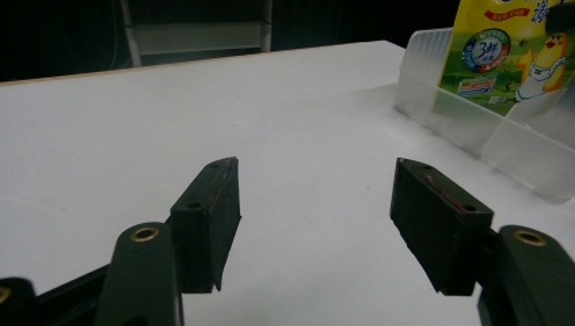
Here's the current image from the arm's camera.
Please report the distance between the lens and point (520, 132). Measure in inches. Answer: 10.6 inches.
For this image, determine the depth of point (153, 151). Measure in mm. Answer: 273 millimetres.
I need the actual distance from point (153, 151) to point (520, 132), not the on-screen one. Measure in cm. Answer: 33.9 centimetres.
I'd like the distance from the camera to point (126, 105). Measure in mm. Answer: 331 millimetres.
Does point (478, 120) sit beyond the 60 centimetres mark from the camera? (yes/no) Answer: No.
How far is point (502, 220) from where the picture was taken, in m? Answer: 0.248 metres.
